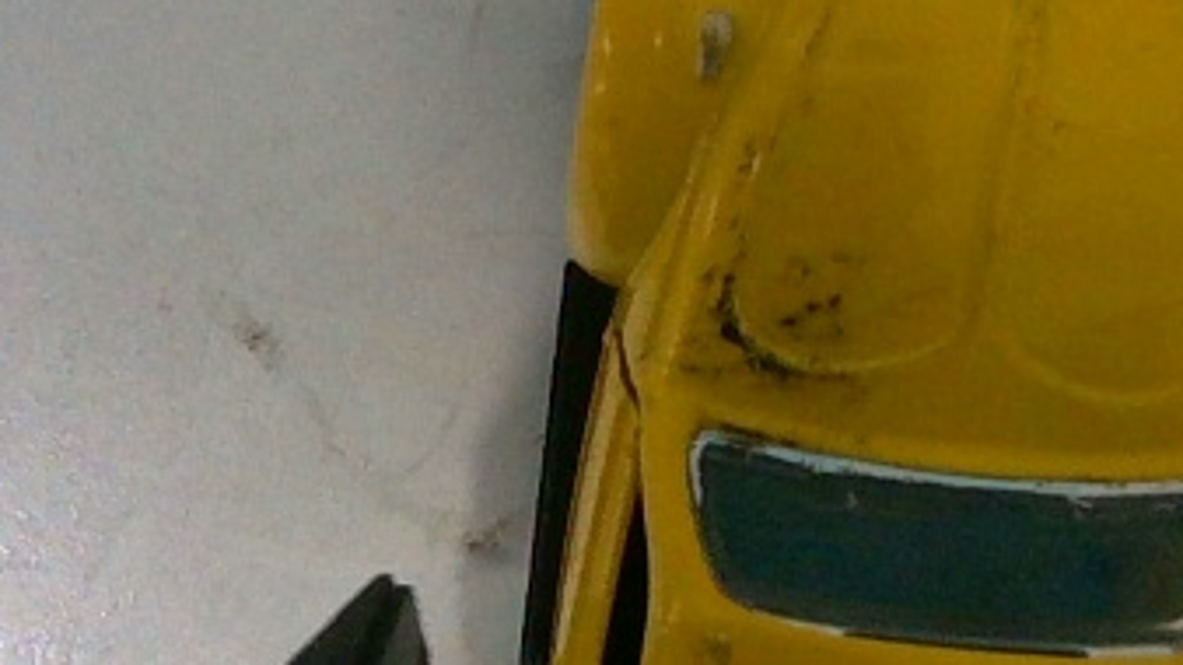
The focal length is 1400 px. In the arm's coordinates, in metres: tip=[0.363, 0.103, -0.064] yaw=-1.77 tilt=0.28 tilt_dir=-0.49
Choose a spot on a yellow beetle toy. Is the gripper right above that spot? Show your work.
Yellow beetle toy: pixel (943, 477)
Where the gripper would land: (785, 591)
Error right in the image ≈ 0.005 m
Error up in the image ≈ 0.015 m
Image right, in the arm's axes = (cos(yaw), sin(yaw)) = (cos(-1.77), sin(-1.77)) = (-0.198, -0.980)
Image up, in the arm's axes = (-sin(yaw), cos(yaw)) = (0.980, -0.198)
Move = error right × image right + error up × image up = 0.005 × (-0.198, -0.980) + 0.015 × (0.980, -0.198) = (0.014, -0.008) m
Goal = tip + move = (0.363, 0.103) + (0.014, -0.008) = (0.377, 0.095) m
Distance to move = √(0.014² + (-0.008)²) = 0.016 m
Lined up (within 0.02 m)? 0.016 < 0.02, so yes
